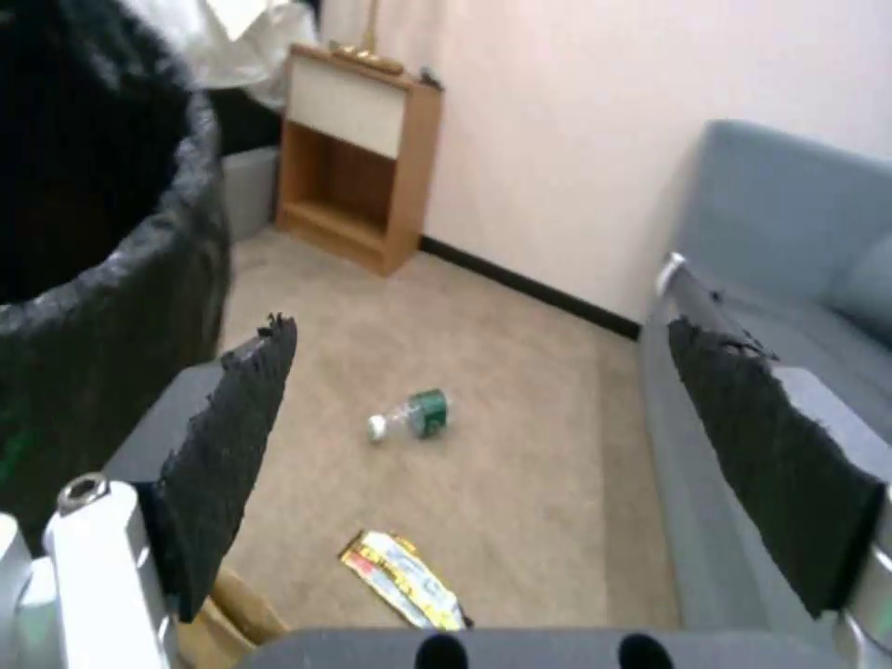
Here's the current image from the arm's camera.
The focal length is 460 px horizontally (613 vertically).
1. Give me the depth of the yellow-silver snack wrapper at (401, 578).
approximately 617 mm
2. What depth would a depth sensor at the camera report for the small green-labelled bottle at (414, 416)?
approximately 845 mm
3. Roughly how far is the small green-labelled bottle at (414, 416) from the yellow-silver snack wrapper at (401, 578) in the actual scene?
approximately 265 mm
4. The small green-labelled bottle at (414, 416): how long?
approximately 152 mm
